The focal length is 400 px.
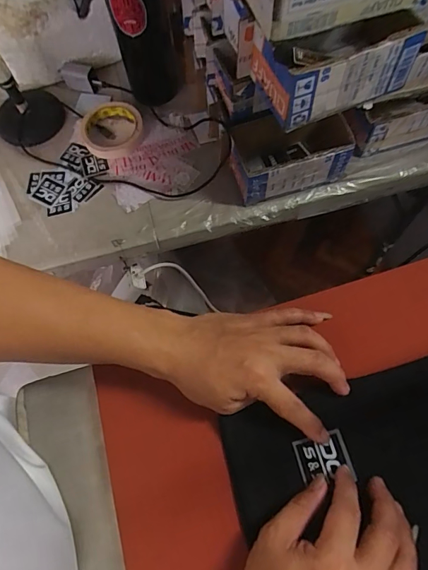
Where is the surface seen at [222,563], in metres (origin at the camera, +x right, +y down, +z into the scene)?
(0.007, 0.220, 0.321)

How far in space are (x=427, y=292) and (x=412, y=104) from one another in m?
0.310

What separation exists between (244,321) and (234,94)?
11.60 inches

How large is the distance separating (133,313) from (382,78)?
0.354m

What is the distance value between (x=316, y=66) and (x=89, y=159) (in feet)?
1.295

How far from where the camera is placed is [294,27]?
14.07 inches

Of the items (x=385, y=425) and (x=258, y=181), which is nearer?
(x=385, y=425)

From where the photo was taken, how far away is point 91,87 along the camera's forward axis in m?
0.676

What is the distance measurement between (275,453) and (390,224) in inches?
44.10

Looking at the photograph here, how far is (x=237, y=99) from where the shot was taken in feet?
1.653

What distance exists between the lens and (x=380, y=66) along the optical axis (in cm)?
40.0

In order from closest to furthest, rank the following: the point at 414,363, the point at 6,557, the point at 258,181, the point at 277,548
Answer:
the point at 6,557 < the point at 277,548 < the point at 414,363 < the point at 258,181

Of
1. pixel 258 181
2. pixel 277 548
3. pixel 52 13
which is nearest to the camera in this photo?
pixel 277 548

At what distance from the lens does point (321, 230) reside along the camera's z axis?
133.0 cm

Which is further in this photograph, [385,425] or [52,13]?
[52,13]

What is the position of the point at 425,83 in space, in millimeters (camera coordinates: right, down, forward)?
(284, -271, 530)

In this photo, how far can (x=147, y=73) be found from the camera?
2.328 feet

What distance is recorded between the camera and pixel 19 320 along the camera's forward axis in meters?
0.304

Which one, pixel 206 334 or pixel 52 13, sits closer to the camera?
pixel 206 334

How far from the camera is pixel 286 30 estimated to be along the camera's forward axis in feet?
1.171

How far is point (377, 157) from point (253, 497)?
51.2cm

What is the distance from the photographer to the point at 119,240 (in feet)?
1.898

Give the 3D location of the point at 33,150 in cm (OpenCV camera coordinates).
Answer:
(-29.3, -22.0, 65.4)
